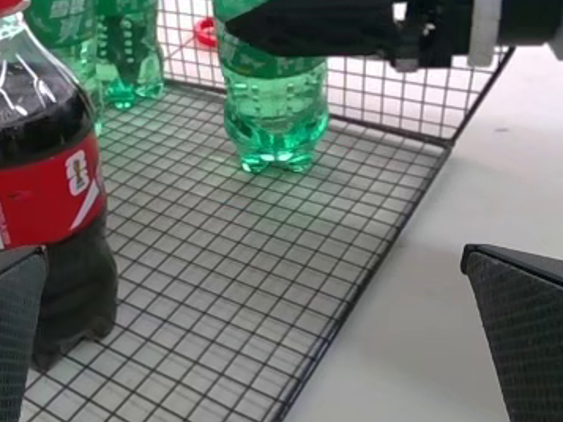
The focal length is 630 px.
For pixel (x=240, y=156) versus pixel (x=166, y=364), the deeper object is pixel (x=240, y=156).
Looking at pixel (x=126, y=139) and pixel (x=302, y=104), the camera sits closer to pixel (x=302, y=104).
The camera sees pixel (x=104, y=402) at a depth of 23 cm.
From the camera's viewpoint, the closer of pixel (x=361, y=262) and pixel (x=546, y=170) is pixel (x=361, y=262).
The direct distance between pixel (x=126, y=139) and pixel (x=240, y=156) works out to 8 cm.
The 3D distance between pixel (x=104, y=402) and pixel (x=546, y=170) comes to 29 cm.
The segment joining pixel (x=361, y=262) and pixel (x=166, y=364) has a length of 11 cm.
